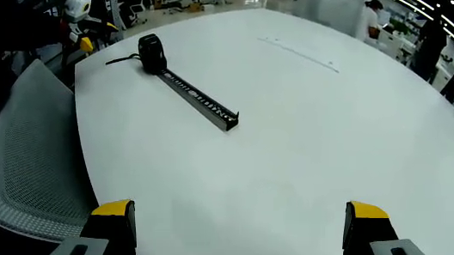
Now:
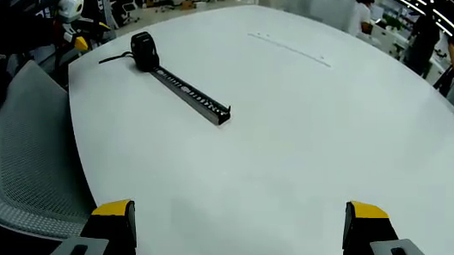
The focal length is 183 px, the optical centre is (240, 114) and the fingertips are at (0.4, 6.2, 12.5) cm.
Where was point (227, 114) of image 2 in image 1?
[235, 120]
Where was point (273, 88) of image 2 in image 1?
[281, 93]
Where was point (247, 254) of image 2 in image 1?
out of view
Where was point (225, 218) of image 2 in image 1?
[229, 222]
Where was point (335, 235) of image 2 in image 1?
[336, 236]
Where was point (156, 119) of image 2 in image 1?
[163, 123]
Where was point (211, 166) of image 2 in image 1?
[217, 172]
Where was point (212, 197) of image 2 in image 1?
[217, 201]
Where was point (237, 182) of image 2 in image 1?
[243, 188]
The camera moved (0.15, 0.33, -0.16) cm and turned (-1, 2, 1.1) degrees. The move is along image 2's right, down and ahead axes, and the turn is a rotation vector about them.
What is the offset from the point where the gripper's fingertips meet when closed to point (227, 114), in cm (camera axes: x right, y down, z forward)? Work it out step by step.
In image 1: (235, 120)
Lens distortion: small
Corrected for the turn = (235, 120) rotated by (1, -2, -1.1) degrees = (229, 117)
Disparity in y = 117 − 114 = 3 px, too small to triangulate
Estimated depth ≈ 27.2 cm
Right of the camera = (x − centre x) × depth ÷ focal length = (227 − 240) × 27.2 ÷ 183 = -1.9 cm
Down from the camera = (y − centre y) × depth ÷ focal length = (114 − 114) × 27.2 ÷ 183 = 0.0 cm
Offset = (right, down, depth) − fingertips = (-1.9, 0.0, 27.2) − (0.4, 6.2, 12.5) = (-2.3, -6.2, 14.7) cm
Would the fingertips close on that exact spot? no
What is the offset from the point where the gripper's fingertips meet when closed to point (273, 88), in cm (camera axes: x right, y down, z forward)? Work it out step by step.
In image 1: (281, 93)
Lens distortion: small
Corrected for the turn = (281, 93) rotated by (1, -2, -1.1) degrees = (274, 89)
Disparity in x = 274 − 273 = 1 px, too small to triangulate
Estimated depth ≈ 35.4 cm
Right of the camera ≈ 6.3 cm
Down from the camera ≈ -5.2 cm
Offset = (right, down, depth) − fingertips = (6.3, -5.2, 35.4) − (0.4, 6.2, 12.5) = (5.9, -11.4, 22.9) cm
Would the fingertips close on that exact spot? no
